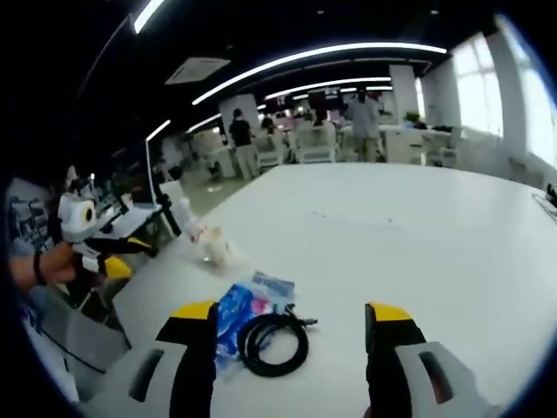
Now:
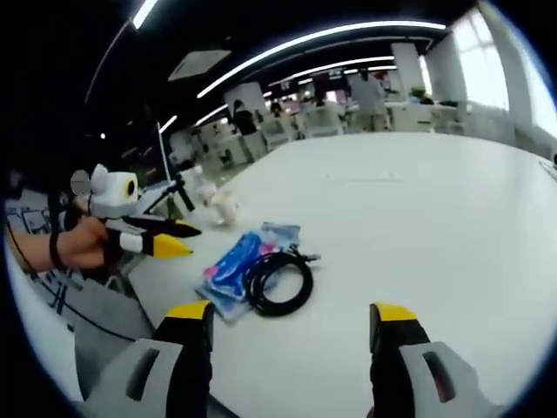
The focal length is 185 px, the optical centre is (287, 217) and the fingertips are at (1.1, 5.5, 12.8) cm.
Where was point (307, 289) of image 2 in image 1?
[302, 353]
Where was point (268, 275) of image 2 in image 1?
[262, 337]
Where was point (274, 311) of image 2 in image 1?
[269, 372]
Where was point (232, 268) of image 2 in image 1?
[225, 327]
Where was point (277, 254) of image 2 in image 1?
[270, 316]
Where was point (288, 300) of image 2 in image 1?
[283, 363]
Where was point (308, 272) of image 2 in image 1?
[304, 335]
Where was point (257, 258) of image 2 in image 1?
[249, 319]
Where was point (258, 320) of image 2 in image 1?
[254, 379]
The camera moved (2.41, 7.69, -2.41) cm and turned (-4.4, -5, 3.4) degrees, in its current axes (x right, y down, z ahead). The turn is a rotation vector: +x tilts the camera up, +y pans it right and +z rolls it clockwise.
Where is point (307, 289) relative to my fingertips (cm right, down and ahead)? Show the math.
Same point in image 1: (302, 353)
Lens distortion: too large to triangulate
Depth by eye ≈ 25.2 cm
Right of the camera ≈ 2.9 cm
Down from the camera ≈ 10.4 cm
From the fingertips = (right, down, depth) − fingertips = (2.9, 10.4, 25.2) − (1.1, 5.5, 12.8) = (1.8, 4.9, 12.4) cm
Would the fingertips close on that exact spot? no
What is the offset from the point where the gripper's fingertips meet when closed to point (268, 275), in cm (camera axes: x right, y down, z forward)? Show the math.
Same point in image 1: (262, 337)
Lens distortion: too large to triangulate
Depth by eye ≈ 28.3 cm
Right of the camera ≈ -2.9 cm
Down from the camera ≈ 9.2 cm
From the fingertips = (right, down, depth) − fingertips = (-2.9, 9.2, 28.3) − (1.1, 5.5, 12.8) = (-4.0, 3.7, 15.5) cm
Would the fingertips close on that exact spot? no
